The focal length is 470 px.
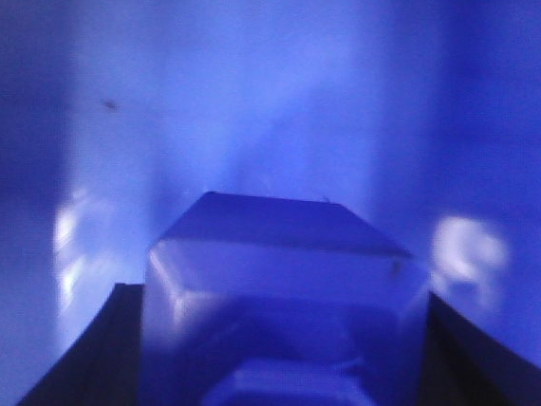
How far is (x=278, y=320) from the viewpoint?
7.2cm

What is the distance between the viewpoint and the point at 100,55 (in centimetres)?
16.7

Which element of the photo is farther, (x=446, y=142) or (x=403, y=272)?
(x=446, y=142)

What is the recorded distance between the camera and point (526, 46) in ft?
0.665

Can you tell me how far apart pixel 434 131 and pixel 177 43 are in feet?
0.367

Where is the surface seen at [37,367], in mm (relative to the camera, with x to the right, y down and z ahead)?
(-85, 60, 174)

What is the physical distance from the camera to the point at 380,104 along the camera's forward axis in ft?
0.635

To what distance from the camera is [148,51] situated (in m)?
0.170

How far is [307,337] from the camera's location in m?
0.072

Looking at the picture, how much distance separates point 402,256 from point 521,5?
0.578 feet

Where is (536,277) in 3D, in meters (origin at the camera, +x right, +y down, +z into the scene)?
(0.121, 0.034, 0.217)

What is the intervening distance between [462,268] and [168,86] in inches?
5.82

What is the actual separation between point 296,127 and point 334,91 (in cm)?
2.1

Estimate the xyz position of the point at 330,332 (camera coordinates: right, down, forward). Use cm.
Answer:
(0.9, 2.0, 7.3)

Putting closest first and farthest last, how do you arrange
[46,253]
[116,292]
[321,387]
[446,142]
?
[321,387] < [116,292] < [46,253] < [446,142]

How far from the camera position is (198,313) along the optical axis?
0.071 metres

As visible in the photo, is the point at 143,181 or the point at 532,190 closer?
the point at 143,181

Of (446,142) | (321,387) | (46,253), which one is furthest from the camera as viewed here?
(446,142)

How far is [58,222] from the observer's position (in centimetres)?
17.2

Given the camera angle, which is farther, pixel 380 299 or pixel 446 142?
pixel 446 142

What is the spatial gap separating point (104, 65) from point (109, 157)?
0.109ft

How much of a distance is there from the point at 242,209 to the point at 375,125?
0.102m

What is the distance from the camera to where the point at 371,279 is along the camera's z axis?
7.5 centimetres
